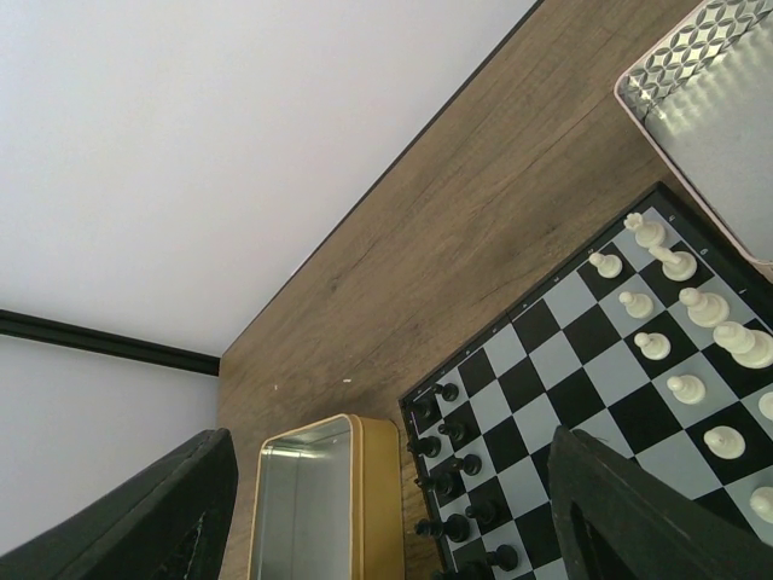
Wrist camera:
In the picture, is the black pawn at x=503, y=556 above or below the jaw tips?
below
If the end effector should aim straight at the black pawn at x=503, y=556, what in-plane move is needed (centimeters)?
7.6 centimeters right; 22.2 centimeters down
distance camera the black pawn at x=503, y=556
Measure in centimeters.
31.2 centimeters
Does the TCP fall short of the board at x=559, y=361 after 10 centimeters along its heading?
yep
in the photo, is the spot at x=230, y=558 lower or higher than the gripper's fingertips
lower
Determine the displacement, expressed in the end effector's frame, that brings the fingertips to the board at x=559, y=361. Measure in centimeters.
11.8 centimeters right; 11.3 centimeters down; 20.6 centimeters forward
